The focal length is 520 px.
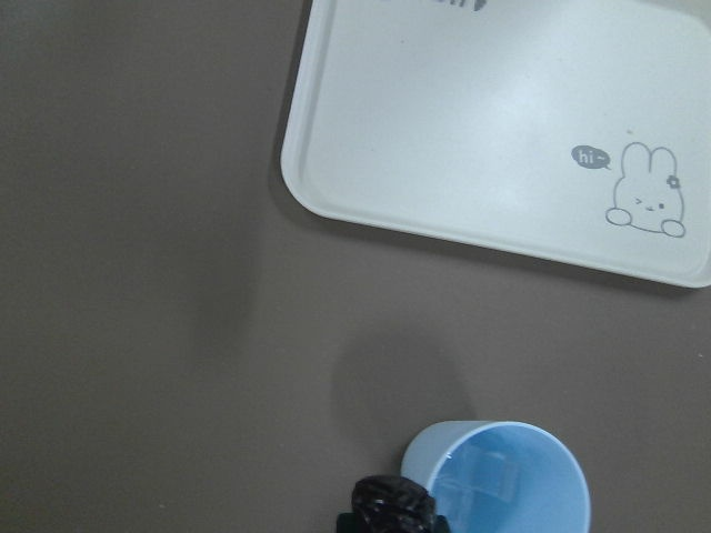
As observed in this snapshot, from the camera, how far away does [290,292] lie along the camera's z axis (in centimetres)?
30.4

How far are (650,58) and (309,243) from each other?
0.283 m

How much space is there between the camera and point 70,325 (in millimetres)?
283

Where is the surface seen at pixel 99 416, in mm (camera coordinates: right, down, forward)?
(-138, 79, 278)

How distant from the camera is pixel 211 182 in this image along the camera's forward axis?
1.008 feet

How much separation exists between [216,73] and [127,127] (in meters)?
0.062

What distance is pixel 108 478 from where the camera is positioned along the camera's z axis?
10.76 inches

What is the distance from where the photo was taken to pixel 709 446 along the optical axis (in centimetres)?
33.0

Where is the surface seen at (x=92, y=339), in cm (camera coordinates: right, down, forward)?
(-14.4, 3.8, 28.3)

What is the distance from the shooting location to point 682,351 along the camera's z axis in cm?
33.8

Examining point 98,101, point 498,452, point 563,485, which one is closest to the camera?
point 563,485

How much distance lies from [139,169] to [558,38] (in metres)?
0.293

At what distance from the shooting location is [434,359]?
31.1 cm

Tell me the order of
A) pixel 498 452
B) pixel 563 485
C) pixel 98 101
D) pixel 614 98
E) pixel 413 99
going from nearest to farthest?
pixel 563 485, pixel 498 452, pixel 98 101, pixel 413 99, pixel 614 98

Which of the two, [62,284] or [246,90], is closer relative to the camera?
[62,284]

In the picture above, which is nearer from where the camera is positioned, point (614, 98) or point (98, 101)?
point (98, 101)

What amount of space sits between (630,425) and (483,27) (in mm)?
279

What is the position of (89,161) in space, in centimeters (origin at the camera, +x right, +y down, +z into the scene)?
(-15.4, -6.2, 29.8)

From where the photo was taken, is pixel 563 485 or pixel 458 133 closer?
pixel 563 485

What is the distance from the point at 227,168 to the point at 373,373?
0.494ft

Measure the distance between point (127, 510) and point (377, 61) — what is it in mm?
302

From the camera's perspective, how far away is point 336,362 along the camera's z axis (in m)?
0.302

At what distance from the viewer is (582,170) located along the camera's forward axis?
34.6 centimetres
